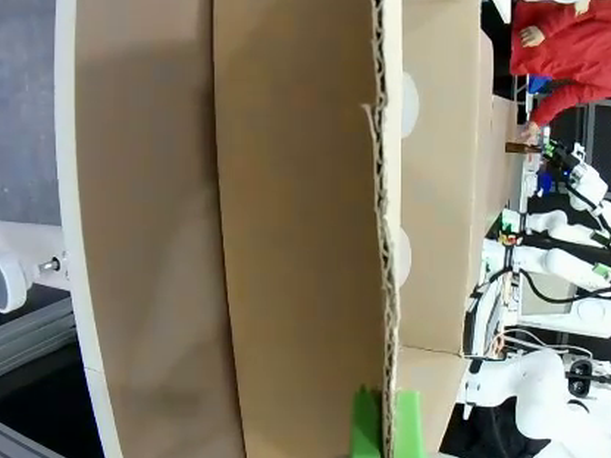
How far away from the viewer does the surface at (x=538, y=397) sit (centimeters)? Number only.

111.2

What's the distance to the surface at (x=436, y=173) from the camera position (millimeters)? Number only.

494

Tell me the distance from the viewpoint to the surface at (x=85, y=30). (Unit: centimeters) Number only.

18.8

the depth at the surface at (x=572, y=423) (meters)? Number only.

1.092

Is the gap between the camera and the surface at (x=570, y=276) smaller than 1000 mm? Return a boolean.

False

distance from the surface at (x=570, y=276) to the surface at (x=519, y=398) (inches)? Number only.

45.9

